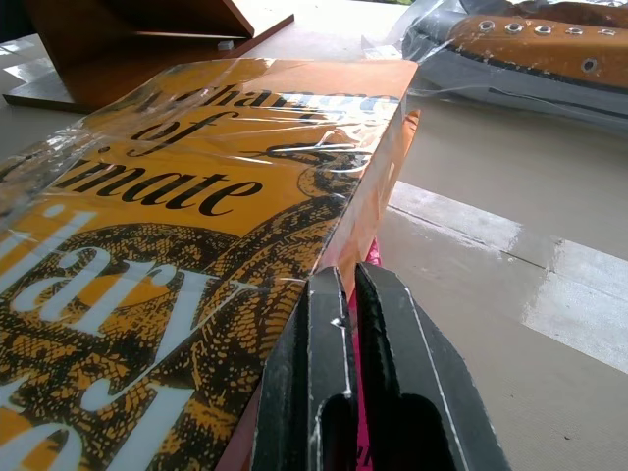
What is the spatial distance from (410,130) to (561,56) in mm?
130

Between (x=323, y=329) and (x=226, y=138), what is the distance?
111 mm

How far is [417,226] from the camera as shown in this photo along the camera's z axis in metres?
0.183

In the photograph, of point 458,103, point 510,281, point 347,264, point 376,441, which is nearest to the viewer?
point 376,441

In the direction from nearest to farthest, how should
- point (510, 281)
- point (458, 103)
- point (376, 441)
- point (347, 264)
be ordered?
point (376, 441), point (347, 264), point (510, 281), point (458, 103)

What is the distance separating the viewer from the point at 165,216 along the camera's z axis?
0.127 m

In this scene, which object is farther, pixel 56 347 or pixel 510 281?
pixel 510 281

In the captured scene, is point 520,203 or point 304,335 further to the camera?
point 520,203

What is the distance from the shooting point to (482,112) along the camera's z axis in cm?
26.6

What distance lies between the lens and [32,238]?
134mm

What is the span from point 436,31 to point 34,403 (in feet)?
1.015

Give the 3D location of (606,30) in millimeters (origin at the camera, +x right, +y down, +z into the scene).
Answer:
(182, -125, 233)

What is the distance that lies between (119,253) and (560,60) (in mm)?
267

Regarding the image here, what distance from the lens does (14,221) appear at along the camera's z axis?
0.143 metres

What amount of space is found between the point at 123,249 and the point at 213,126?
7.4 centimetres

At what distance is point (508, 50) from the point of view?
24.8cm

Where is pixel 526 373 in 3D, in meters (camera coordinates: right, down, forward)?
(0.072, 0.045, 0.126)

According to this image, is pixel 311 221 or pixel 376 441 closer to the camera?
pixel 376 441

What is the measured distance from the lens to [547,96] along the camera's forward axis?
0.247 metres

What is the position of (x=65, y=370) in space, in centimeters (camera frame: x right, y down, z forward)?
(-5.9, 3.3, 9.2)

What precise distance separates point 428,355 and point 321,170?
79mm

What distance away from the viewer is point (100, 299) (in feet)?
0.349

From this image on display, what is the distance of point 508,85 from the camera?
10.08 inches
